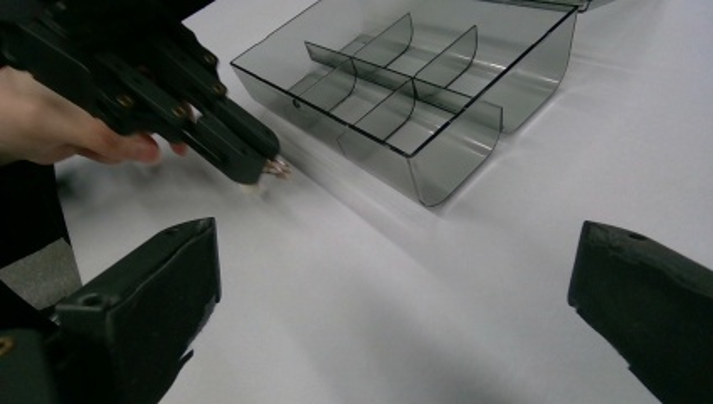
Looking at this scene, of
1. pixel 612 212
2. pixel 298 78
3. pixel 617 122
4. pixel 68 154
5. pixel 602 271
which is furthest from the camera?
pixel 298 78

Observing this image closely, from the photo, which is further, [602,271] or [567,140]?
[567,140]

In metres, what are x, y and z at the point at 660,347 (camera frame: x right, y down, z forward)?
(0.054, 0.026, 0.065)

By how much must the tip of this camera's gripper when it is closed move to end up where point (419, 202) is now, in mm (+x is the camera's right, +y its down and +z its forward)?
(24, -6, 77)

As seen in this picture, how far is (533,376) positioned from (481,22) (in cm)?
20.1

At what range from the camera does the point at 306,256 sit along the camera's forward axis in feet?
0.630

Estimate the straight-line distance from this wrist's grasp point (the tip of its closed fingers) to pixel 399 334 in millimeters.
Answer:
64

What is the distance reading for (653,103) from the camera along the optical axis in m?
0.185

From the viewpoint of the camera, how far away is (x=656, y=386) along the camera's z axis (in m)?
0.066

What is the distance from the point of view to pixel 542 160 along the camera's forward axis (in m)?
0.184

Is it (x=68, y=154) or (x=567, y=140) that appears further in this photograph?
(x=68, y=154)

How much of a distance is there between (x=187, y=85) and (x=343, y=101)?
108 millimetres

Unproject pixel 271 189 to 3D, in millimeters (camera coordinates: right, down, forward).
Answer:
(-54, -8, 233)

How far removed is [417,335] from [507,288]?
0.041 m

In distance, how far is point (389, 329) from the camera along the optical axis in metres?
0.155

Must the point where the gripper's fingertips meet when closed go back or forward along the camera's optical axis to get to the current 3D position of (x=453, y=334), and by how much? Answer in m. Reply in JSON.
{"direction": "forward", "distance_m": 0.033}

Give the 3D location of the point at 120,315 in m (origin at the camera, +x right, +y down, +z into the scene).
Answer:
(-0.034, 0.016, 0.053)

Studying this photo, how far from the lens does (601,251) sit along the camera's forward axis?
0.245ft

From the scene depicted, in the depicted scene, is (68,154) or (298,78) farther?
(298,78)

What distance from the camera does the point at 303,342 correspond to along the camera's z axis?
16.3cm

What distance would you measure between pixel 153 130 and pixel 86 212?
0.527 feet

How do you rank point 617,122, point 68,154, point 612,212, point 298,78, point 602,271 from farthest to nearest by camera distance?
point 298,78, point 68,154, point 617,122, point 612,212, point 602,271

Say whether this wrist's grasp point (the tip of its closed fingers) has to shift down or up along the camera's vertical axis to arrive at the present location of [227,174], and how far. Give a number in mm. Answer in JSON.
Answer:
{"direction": "up", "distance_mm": 21}

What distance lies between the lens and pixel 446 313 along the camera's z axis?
5.97 inches

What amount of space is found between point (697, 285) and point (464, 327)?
9.5 cm

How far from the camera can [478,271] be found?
6.24 inches
